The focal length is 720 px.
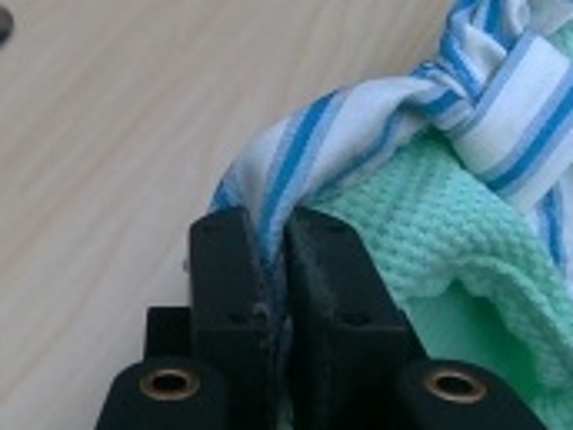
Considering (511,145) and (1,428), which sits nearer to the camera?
(511,145)

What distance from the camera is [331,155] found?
10.2cm

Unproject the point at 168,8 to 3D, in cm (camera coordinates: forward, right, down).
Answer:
(34.9, -5.8, -10.1)

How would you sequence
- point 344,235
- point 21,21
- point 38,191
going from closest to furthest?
1. point 344,235
2. point 38,191
3. point 21,21

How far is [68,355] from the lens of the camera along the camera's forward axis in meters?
0.24

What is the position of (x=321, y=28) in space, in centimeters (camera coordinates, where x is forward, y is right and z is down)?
(34.0, 1.5, -8.6)

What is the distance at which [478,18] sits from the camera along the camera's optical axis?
13.5 cm

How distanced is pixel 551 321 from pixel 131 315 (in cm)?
17.1

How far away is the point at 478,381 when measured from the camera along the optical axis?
0.07m

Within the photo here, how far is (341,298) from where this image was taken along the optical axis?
78 millimetres

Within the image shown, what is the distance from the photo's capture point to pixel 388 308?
3.04 inches

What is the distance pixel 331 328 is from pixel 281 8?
0.969 feet

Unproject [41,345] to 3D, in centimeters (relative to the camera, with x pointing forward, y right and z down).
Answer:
(24.3, -8.5, 4.5)

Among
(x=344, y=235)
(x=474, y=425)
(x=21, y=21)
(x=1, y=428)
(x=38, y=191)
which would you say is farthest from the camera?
(x=21, y=21)

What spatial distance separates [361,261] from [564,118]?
50 millimetres

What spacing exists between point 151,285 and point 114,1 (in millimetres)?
167

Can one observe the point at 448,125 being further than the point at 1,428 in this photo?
No

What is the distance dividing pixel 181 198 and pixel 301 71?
0.08 metres

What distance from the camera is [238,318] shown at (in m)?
0.08

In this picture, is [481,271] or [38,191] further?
[38,191]

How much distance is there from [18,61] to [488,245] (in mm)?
284

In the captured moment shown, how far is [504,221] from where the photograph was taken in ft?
0.34

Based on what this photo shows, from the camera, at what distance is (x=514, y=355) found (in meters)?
0.12
